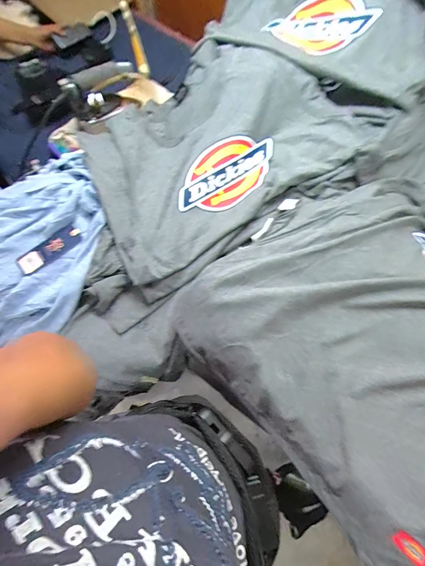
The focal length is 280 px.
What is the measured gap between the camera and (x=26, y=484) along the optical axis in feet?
0.573

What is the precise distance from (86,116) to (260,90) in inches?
26.66

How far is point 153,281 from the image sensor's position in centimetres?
53.4

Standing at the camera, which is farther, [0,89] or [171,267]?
[0,89]

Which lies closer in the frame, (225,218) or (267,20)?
(225,218)

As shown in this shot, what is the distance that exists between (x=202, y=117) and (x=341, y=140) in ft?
1.002

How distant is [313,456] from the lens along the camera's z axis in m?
0.413

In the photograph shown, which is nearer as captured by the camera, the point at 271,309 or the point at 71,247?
the point at 271,309

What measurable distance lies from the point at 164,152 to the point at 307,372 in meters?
0.566

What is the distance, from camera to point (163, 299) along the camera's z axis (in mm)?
557

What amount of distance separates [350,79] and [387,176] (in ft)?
0.721

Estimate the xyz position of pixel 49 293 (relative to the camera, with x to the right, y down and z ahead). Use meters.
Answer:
(-0.305, 0.019, 0.523)

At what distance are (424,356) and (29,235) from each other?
726 millimetres

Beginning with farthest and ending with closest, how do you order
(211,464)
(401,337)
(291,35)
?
(291,35) > (401,337) > (211,464)

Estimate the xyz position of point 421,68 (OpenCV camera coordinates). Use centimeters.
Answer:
(41.8, -43.0, 55.8)

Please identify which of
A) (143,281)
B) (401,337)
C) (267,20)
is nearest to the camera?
(401,337)

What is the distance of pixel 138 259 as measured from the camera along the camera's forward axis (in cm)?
52.4

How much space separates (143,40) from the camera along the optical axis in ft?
4.158

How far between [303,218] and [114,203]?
0.380 m

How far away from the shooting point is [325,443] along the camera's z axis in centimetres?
40.6

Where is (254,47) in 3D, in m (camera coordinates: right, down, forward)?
(0.099, -0.552, 0.653)

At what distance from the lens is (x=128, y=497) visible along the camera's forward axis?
0.204 metres

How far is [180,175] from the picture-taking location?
0.614 metres
